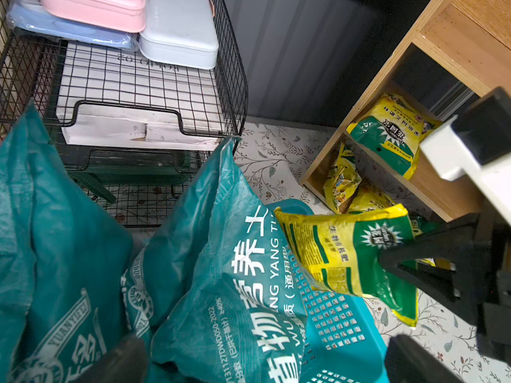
Do you need to move left to be aligned with the teal basket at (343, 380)? Yes or no?
Answer: no
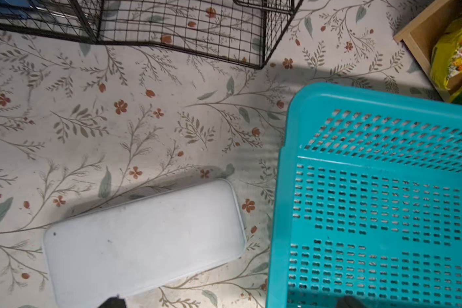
Do you need to move left to be aligned with the turquoise basket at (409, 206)? Yes or no?
Answer: no
